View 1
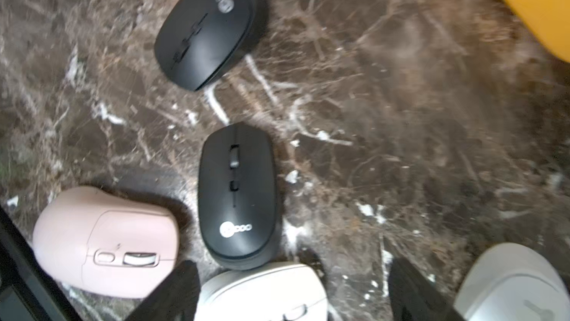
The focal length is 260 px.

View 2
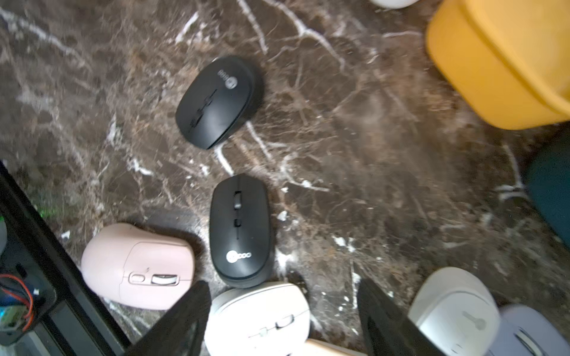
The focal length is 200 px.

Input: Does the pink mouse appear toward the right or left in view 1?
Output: left
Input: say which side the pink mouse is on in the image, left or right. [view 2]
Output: left
